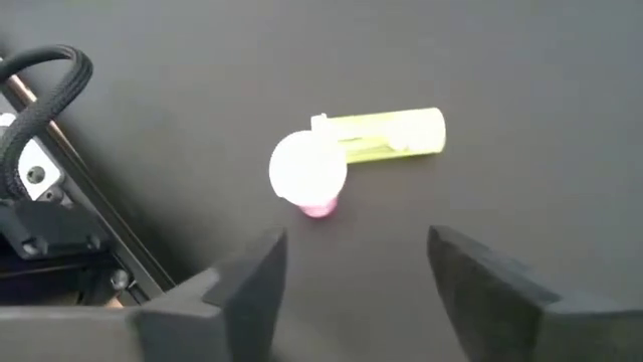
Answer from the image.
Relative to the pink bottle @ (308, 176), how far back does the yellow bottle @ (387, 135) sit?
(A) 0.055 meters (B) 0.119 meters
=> A
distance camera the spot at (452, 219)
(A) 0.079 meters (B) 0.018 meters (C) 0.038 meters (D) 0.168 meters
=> D
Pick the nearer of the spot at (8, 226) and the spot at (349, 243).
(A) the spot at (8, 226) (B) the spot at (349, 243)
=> A
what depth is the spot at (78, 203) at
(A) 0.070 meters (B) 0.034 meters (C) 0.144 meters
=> C
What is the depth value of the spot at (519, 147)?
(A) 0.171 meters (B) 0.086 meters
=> A
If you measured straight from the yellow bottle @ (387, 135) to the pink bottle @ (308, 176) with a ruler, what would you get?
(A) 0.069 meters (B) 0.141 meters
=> A
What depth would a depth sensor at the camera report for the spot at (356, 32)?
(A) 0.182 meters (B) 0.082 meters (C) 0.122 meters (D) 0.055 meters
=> A
